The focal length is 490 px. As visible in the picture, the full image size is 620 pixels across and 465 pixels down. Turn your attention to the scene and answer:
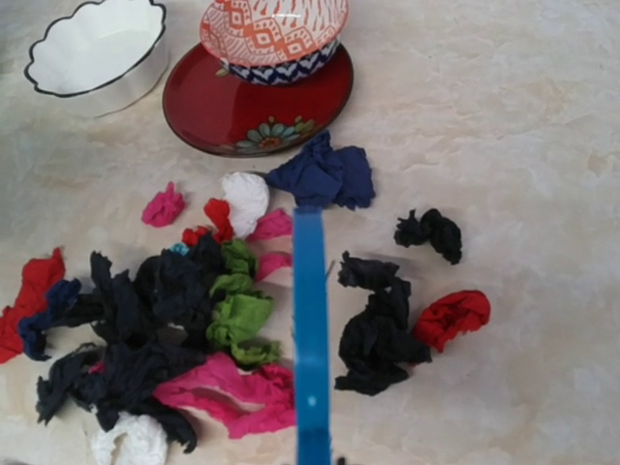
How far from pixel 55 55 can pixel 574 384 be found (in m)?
0.517

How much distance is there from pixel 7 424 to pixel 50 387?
53 mm

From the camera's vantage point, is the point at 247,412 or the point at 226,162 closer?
the point at 247,412

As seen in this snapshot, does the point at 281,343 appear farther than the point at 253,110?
No

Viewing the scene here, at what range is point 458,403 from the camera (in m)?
0.275

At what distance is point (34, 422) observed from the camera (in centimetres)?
29.5

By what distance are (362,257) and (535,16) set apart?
12.05 inches

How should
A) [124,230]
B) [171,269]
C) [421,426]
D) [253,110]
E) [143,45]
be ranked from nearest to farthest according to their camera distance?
[421,426] < [171,269] < [124,230] < [253,110] < [143,45]

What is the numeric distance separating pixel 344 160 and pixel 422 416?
0.598ft

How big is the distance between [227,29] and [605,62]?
1.109ft

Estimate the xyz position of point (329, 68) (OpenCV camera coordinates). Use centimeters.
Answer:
(2.0, -13.5, 39.5)

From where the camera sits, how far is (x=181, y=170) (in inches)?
15.06

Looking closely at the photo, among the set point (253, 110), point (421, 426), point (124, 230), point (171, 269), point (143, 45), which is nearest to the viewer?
point (421, 426)

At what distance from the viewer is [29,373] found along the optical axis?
0.313 meters

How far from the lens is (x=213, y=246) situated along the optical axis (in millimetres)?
293

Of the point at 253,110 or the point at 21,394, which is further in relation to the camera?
the point at 253,110

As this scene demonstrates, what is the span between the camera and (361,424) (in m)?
0.276

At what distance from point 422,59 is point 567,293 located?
0.761 ft

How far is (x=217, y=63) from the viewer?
425mm

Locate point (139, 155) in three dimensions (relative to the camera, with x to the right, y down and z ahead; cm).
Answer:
(-13.7, -6.4, 39.5)

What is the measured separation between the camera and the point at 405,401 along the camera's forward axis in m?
0.279

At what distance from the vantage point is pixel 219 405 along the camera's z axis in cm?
28.4

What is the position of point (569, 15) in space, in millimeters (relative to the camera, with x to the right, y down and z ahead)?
(257, -211, 424)
